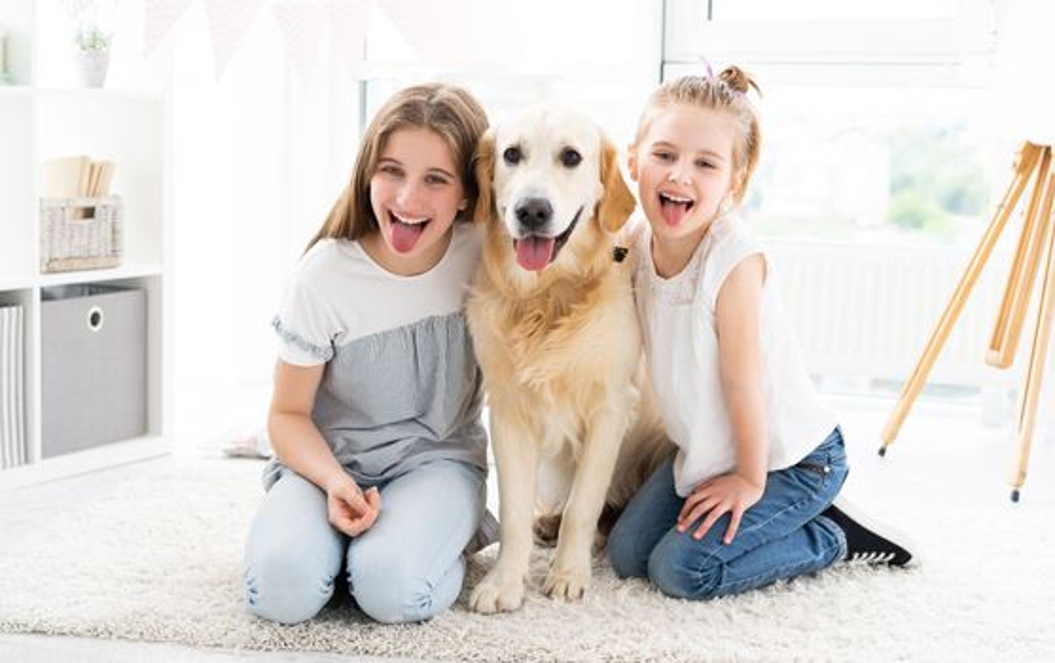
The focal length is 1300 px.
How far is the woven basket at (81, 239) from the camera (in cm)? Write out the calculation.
Opposite edges: (39, 234), (122, 234)
Real size ≈ 17.6 cm
Size in the image = 122 − 39 = 83 px
Depth = focal length × real size / size in the image = 1300 × 17.6 / 83 = 275.7 cm
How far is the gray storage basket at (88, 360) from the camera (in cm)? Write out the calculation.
Opposite edges: (93, 285), (93, 448)
Real size ≈ 35.0 cm
Size in the image = 448 − 285 = 163 px
Depth = focal length × real size / size in the image = 1300 × 35.0 / 163 = 279.1 cm
